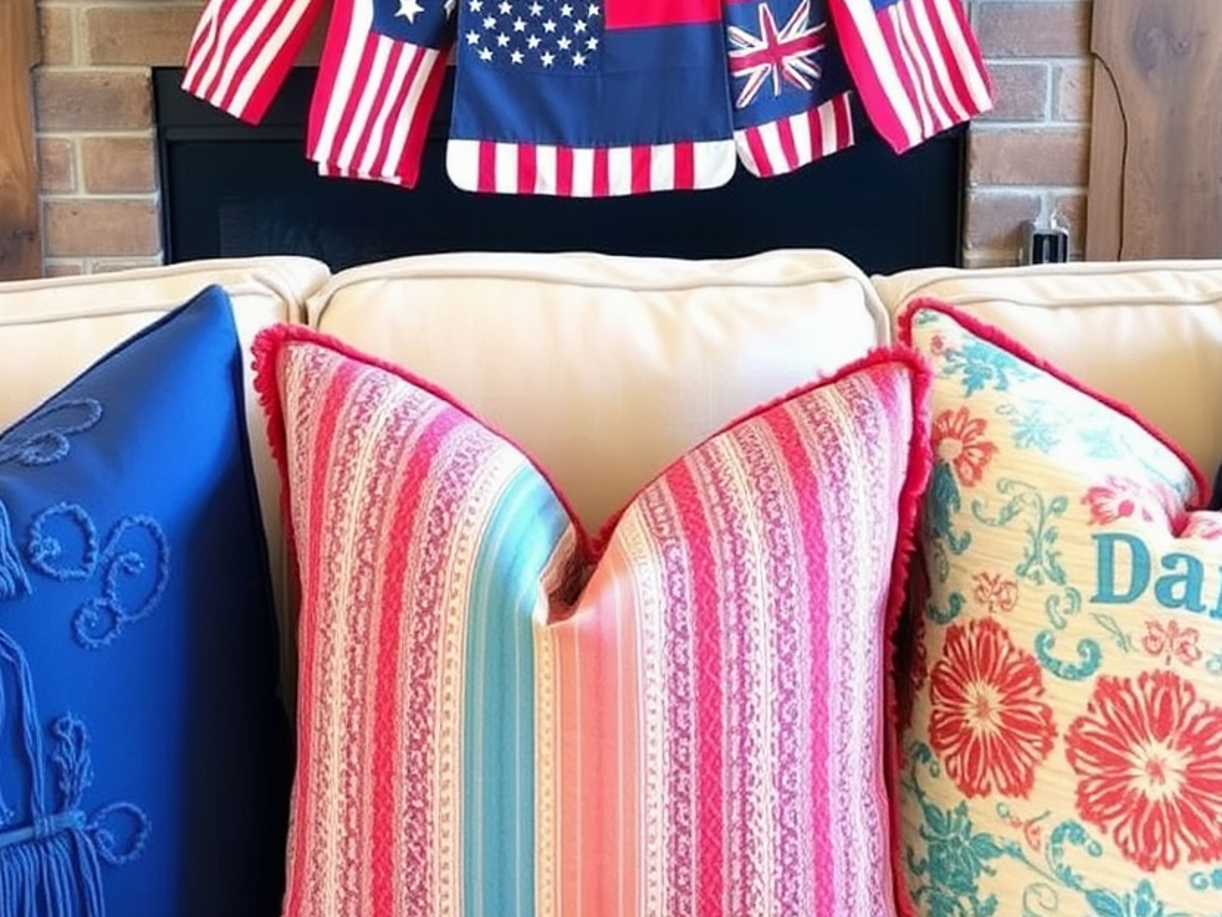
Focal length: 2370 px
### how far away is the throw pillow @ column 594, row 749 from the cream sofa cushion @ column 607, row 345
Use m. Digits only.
0.375

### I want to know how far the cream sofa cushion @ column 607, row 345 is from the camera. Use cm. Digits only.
198.0

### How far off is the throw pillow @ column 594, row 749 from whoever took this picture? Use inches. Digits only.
68.0

